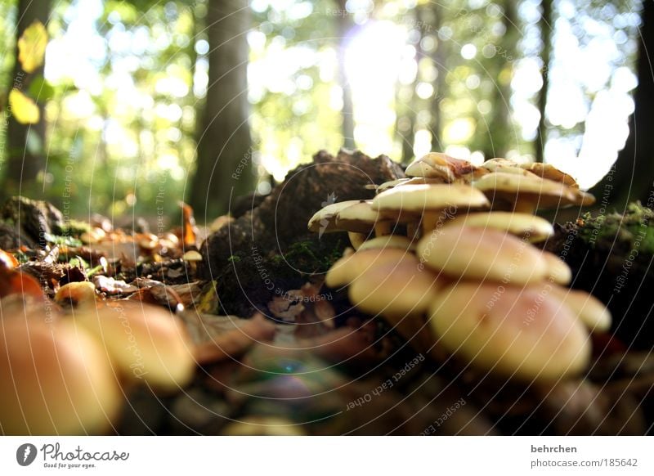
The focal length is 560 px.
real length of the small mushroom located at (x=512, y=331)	0.050 metres.
